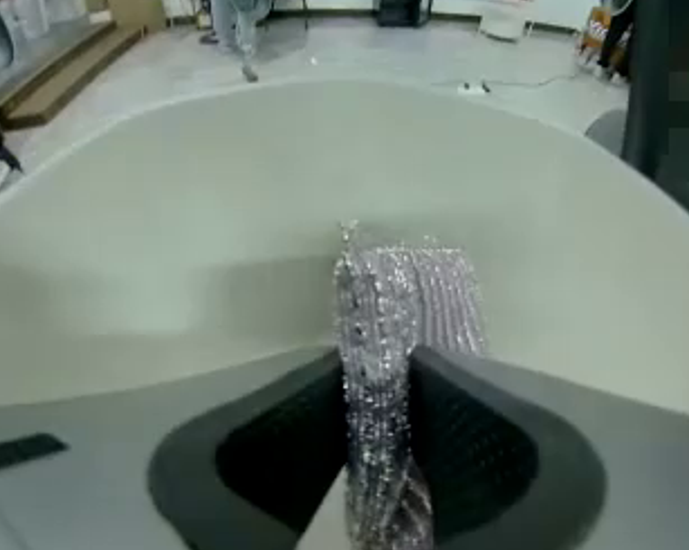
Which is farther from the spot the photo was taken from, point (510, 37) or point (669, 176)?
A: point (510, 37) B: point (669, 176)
A
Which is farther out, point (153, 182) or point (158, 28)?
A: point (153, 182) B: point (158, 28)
B
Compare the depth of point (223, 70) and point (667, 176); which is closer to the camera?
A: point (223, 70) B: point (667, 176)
B
